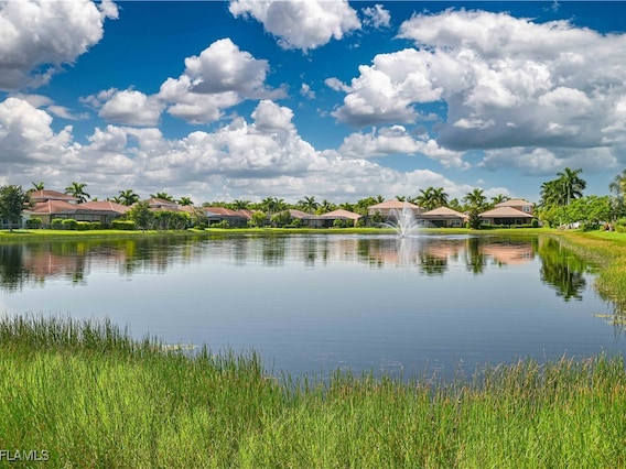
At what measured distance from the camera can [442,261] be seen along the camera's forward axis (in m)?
40.4

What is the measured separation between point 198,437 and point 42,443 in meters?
1.75

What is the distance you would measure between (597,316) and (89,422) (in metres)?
16.6

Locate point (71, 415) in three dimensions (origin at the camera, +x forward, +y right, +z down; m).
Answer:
(7.07, -2.86, 2.15)

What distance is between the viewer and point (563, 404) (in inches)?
318

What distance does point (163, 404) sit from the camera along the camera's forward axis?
7.80 m

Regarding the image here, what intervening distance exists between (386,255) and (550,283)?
61.8ft

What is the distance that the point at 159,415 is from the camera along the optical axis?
7361 millimetres

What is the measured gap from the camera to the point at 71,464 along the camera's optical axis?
6.47 m

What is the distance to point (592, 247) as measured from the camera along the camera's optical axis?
4639 centimetres

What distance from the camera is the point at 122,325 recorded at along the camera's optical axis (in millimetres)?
18403

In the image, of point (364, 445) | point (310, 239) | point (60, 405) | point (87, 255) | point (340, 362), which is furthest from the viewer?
point (310, 239)

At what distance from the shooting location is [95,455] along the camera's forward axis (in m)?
6.48

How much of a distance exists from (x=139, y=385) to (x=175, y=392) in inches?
22.3

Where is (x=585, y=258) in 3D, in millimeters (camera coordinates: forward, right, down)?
(41017, 19135, 1663)

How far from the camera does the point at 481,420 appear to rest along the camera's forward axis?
6895 mm

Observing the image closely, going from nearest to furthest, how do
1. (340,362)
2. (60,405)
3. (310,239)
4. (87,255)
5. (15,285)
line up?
(60,405) < (340,362) < (15,285) < (87,255) < (310,239)

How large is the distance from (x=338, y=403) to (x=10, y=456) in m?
3.95

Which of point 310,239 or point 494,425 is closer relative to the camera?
point 494,425

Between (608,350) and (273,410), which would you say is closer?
(273,410)

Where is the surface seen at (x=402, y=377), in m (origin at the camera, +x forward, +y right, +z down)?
(11.89, 1.82, 2.88)

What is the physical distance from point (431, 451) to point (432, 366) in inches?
260

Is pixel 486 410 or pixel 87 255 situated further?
pixel 87 255
